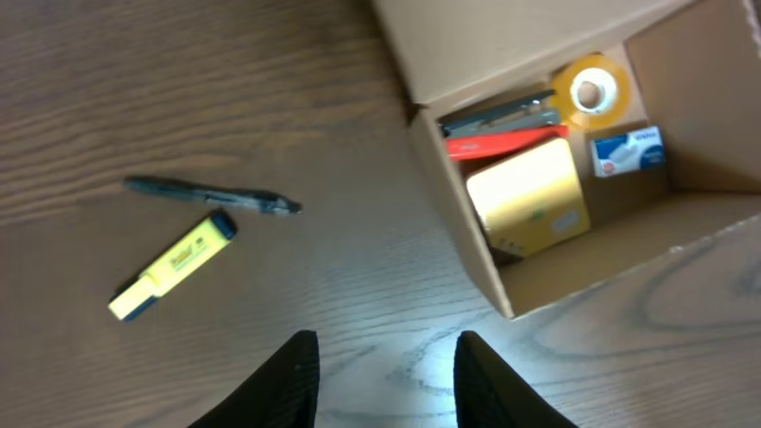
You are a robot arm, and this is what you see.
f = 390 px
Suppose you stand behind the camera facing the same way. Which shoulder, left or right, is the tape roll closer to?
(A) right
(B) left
A
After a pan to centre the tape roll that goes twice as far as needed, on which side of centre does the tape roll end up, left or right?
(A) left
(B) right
A
